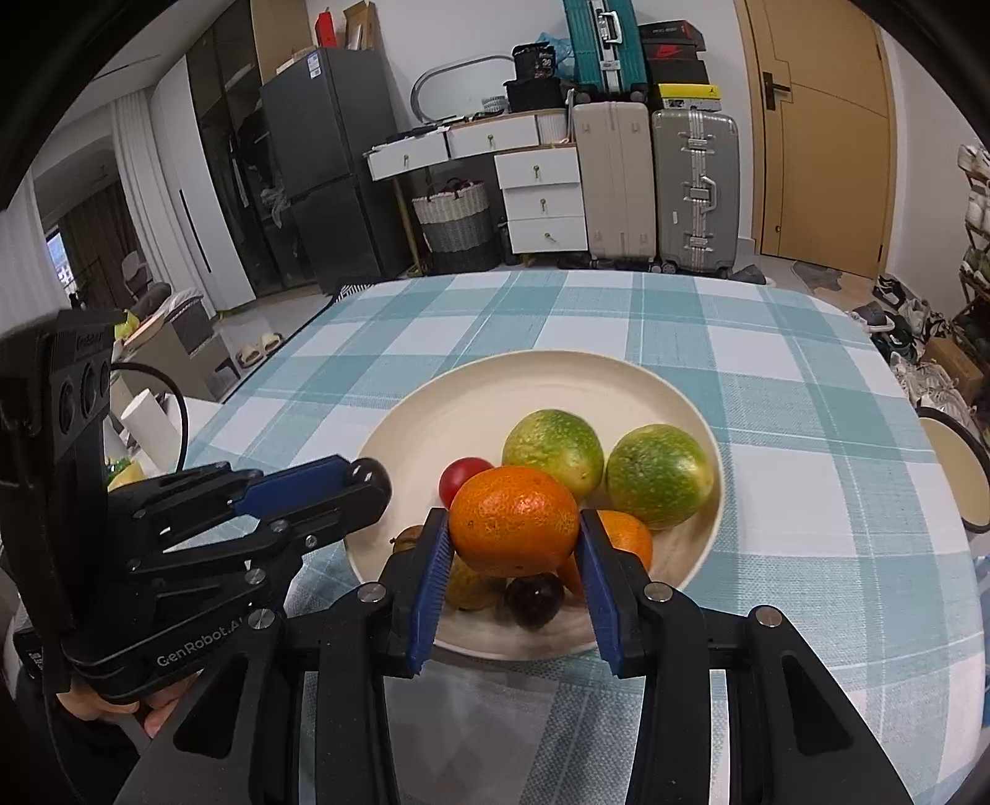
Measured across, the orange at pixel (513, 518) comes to 40 millimeters.
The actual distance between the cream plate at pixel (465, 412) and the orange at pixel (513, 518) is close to 163 millimeters.
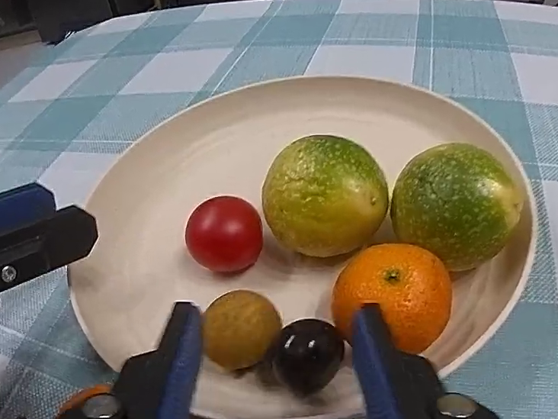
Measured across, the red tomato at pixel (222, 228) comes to 32 millimeters.
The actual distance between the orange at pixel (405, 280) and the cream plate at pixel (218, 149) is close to 153 millimeters.
